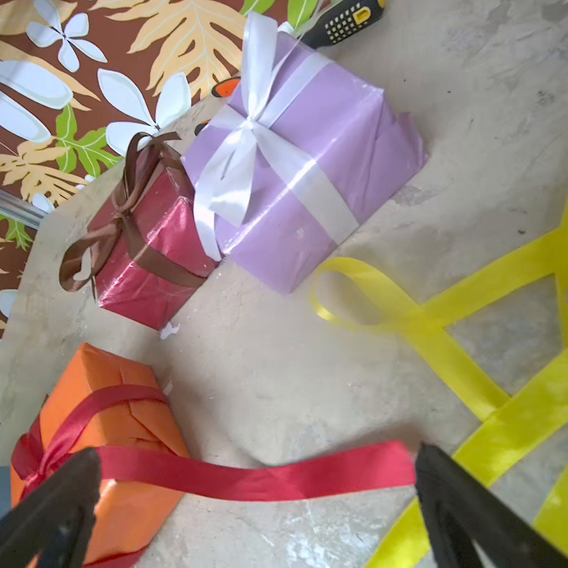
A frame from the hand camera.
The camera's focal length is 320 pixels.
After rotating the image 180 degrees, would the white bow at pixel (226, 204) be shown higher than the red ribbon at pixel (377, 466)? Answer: no
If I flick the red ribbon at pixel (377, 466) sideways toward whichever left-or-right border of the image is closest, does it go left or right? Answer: right
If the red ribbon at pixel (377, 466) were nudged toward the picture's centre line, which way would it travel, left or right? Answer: left
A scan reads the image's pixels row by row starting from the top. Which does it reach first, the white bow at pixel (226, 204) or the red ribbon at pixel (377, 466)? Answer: the white bow
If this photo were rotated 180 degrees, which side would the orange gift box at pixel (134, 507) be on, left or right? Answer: right
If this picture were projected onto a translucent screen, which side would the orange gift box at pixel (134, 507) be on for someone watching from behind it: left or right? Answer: right
